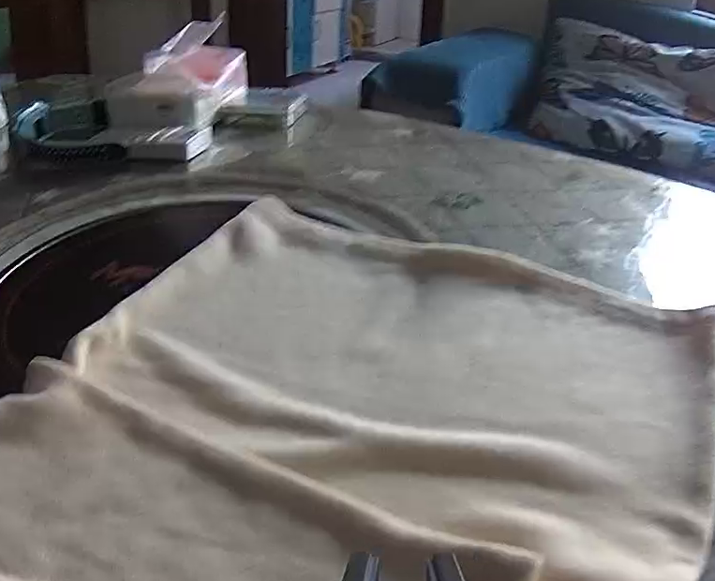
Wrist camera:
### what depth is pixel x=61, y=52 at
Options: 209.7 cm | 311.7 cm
209.7 cm

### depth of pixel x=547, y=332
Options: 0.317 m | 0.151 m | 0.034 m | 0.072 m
0.317 m

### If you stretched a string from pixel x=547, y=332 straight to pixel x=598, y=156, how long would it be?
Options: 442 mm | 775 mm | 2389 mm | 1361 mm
1361 mm

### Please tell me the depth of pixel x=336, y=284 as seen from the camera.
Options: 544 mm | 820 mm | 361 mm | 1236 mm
361 mm

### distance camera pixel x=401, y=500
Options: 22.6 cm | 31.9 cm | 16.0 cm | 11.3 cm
22.6 cm

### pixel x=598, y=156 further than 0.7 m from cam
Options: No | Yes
Yes

